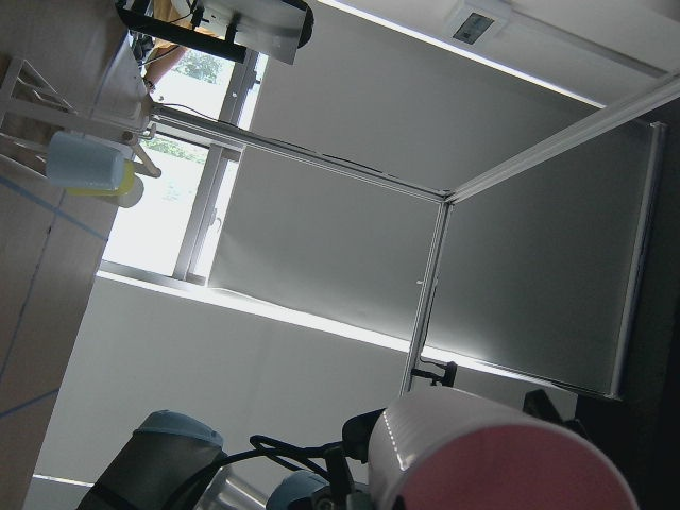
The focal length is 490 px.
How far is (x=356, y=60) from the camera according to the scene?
9.092ft

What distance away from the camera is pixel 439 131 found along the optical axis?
2.848 m

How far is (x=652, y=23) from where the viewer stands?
91.29 inches

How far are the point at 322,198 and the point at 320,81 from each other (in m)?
0.659

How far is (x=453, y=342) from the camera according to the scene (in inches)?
109.82

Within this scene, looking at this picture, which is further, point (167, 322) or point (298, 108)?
point (298, 108)

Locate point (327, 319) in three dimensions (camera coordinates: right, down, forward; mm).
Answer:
(-68, 329, 2644)

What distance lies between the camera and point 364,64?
2779 mm

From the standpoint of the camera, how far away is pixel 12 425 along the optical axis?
3.299 ft

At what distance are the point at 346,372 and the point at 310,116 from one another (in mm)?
1400

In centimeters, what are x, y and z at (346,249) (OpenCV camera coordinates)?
(3.4, -4.7, 267.2)

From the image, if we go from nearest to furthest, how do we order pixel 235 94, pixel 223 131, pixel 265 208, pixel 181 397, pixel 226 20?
pixel 226 20 < pixel 223 131 < pixel 181 397 < pixel 265 208 < pixel 235 94

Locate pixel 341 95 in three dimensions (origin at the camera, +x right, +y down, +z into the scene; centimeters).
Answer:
(0.6, -90.6, 275.0)

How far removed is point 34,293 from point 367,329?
6.270 ft

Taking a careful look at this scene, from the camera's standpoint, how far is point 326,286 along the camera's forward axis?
8.676 feet

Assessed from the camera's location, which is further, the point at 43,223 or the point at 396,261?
the point at 396,261

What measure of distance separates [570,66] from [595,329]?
5.037 feet

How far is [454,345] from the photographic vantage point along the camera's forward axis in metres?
2.790

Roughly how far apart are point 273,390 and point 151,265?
95.4 centimetres

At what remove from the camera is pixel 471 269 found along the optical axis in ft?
9.263

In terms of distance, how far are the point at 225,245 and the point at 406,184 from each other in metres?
1.348

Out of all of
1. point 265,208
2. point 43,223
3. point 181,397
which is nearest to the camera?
point 43,223

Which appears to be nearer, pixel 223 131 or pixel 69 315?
pixel 69 315
